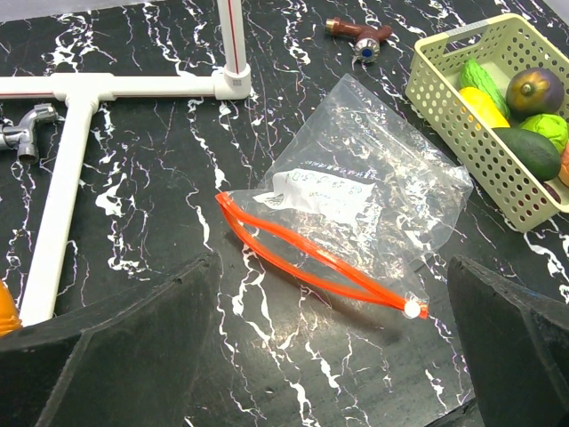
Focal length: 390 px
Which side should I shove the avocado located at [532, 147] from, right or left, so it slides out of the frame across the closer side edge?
Left.

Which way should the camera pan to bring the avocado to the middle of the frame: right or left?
Right.

